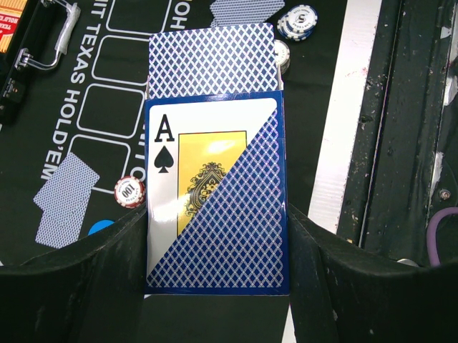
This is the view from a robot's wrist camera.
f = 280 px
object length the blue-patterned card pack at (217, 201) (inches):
4.9
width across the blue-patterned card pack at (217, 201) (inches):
2.4
